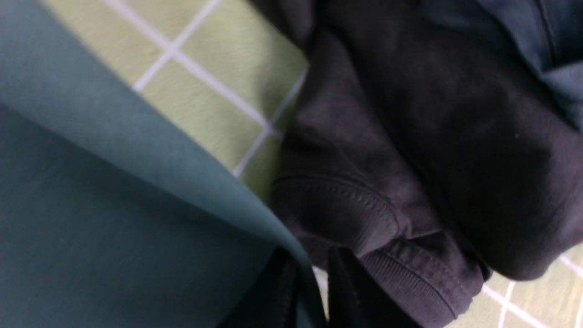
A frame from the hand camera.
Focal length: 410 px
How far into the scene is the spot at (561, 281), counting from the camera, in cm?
About 22.9 cm from the camera.

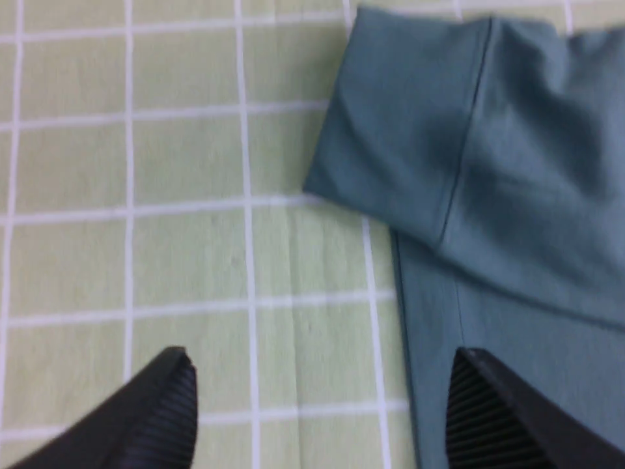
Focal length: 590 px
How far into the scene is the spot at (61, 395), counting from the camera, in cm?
About 21.4 cm from the camera.

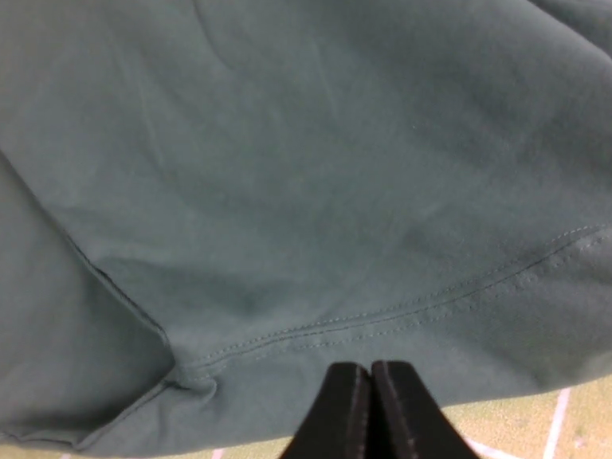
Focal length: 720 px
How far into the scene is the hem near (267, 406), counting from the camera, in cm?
About 22.9 cm from the camera.

